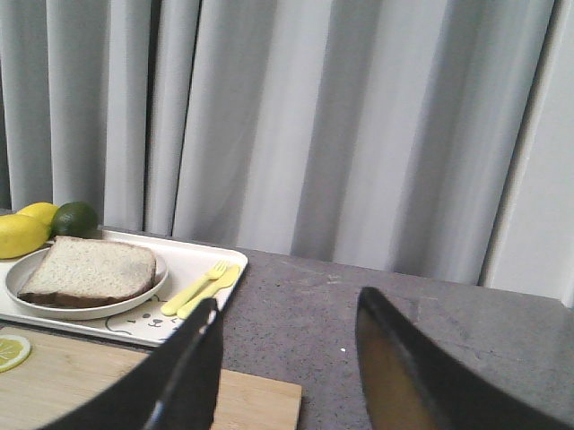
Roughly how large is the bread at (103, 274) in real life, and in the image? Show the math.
Actual span ≈ 13.8 cm
Endpoints: (36, 268), (153, 279)
Span in the image = √((153 − 36)² + (279 − 268)²) = 118 px
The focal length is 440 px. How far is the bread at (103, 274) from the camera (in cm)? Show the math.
Distance = focal length × actual span ÷ span in the image = 440 × 13.8 ÷ 118 = 51.5 cm
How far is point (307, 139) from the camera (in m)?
0.724
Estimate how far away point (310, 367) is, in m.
0.496
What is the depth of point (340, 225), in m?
0.808
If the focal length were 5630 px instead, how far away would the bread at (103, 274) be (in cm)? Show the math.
Distance = focal length × actual span ÷ span in the image = 5630 × 13.8 ÷ 118 = 658.4 cm
